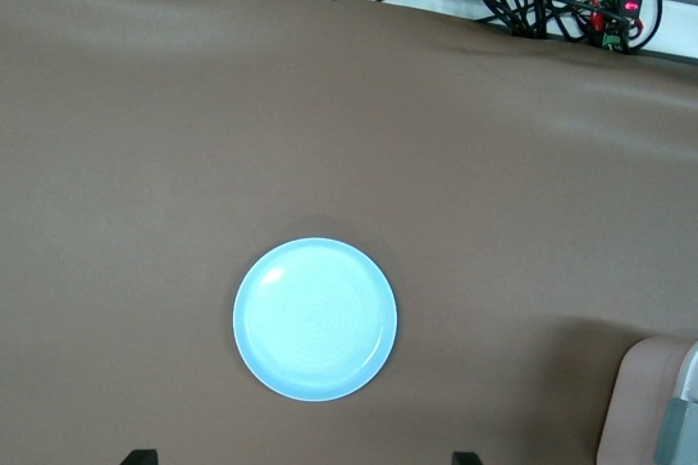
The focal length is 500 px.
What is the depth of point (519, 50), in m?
0.596
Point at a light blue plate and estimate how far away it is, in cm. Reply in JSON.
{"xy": [315, 309], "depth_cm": 57.8}
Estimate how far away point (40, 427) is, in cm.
56.8
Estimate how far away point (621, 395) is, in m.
0.564
